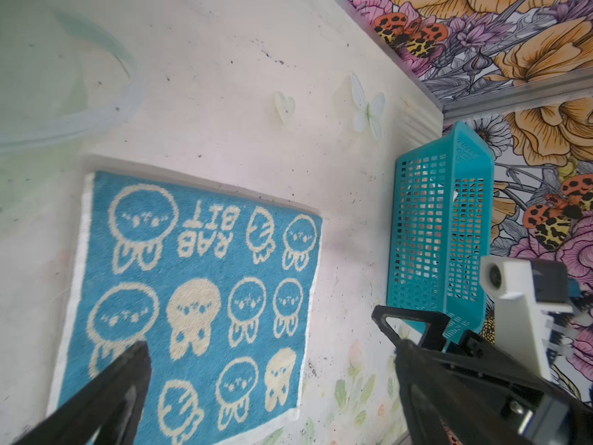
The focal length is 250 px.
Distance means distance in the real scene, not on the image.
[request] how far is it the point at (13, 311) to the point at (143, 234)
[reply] approximately 0.089 metres
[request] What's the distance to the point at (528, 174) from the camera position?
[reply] approximately 0.607 metres
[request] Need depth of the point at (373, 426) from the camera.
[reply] approximately 0.490 metres
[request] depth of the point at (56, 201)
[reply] approximately 0.161 metres
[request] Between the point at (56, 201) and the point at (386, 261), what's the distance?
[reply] approximately 0.480 metres
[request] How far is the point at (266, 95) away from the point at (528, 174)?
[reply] approximately 0.641 metres
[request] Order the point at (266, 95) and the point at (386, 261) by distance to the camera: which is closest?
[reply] the point at (266, 95)
